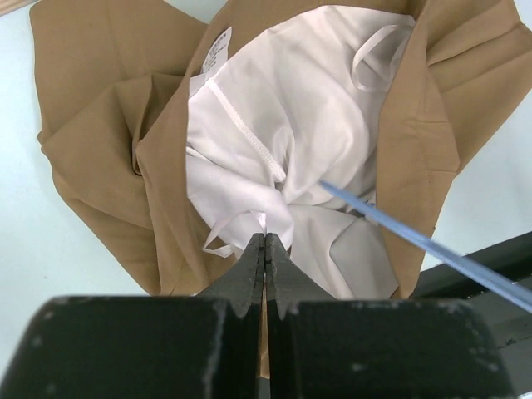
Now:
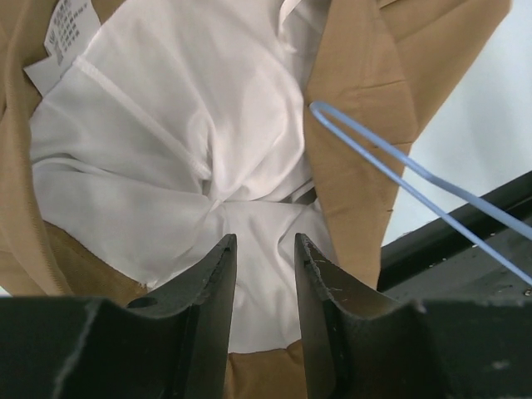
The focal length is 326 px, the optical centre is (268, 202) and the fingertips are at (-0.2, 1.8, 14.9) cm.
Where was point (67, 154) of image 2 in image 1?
[190, 144]
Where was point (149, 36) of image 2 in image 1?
[256, 71]
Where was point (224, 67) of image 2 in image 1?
[305, 97]
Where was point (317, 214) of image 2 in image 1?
[367, 224]
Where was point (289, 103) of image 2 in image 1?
[353, 129]
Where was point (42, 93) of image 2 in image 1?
[186, 99]
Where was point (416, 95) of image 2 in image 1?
[458, 136]
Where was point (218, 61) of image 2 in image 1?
[301, 92]
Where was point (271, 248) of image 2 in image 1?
[324, 249]
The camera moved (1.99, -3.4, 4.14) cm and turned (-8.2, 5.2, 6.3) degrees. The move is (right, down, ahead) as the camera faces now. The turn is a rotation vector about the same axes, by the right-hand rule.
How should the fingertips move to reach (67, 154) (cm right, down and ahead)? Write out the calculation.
Match in image 1: (190, 144)
Lens distortion: small
Corrected for the turn = (190, 144) rotated by (8.2, -5.2, -6.3) degrees = (146, 103)
Shift in x = 146 - 67 = 79 px
Pixels from centre = 146 - 268 = -122 px
Depth = (focal length * move right - pixels from centre * move ahead) / shift = (326 * 1.99 - (-122) * 4.14) / 79 = (648.74 - (-505.08)) / 79 = 1153.82 / 79 = 14.6 cm
Right of the camera = (x - centre x) * depth / focal length = (67 - 268) * 14.6 / 326 = -9.0 cm
Down from the camera = (y - centre y) * depth / focal length = (154 - 202) * 14.6 / 326 = -2.1 cm
From the fingertips = (right, down, depth) - fingertips = (-9.0, -2.1, 14.6) - (-0.2, 1.8, 14.9) = (-8.8, -3.9, -0.3) cm
Would the fingertips close on that exact spot? no
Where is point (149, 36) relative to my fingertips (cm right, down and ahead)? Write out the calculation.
Match in image 1: (256, 71)
Lens distortion: small
Corrected for the turn = (256, 71) rotated by (8.2, -5.2, -6.3) degrees = (206, 16)
Shift in x = 206 - 149 = 57 px
Pixels from centre = 206 - 268 = -62 px
Depth = (focal length * move right - pixels from centre * move ahead) / shift = (326 * 1.99 - (-62) * 4.14) / 57 = (648.74 - (-256.68)) / 57 = 905.42 / 57 = 15.9 cm
Right of the camera = (x - centre x) * depth / focal length = (149 - 268) * 15.9 / 326 = -5.8 cm
Down from the camera = (y - centre y) * depth / focal length = (36 - 202) * 15.9 / 326 = -8.1 cm
From the fingertips = (right, down, depth) - fingertips = (-5.8, -8.1, 15.9) - (-0.2, 1.8, 14.9) = (-5.6, -9.9, 1.0) cm
Would the fingertips close on that exact spot? no
